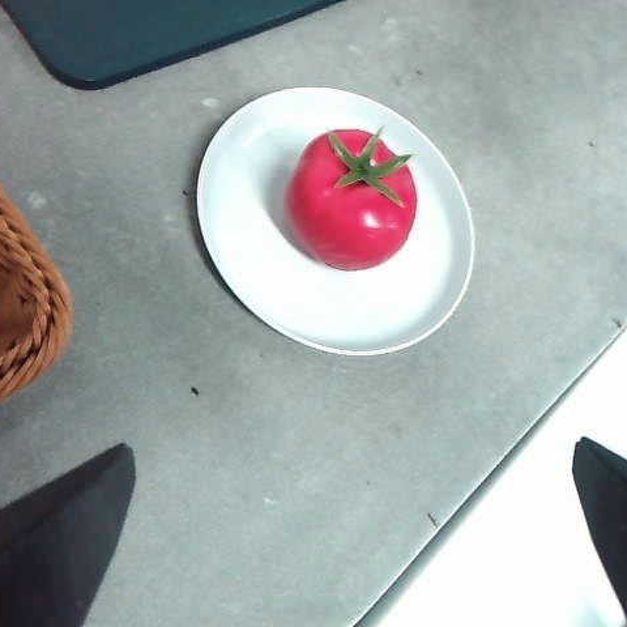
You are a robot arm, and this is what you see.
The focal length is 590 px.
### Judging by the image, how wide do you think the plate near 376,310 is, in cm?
My estimate is 18.9 centimeters.

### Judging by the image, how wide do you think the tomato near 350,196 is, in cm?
My estimate is 7.6 centimeters.

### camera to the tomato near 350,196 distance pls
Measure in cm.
33.2 centimeters.

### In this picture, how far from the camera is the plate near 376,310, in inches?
It's 15.2 inches away.

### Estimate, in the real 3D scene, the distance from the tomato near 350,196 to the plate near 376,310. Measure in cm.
Somewhere around 8.5 centimeters.

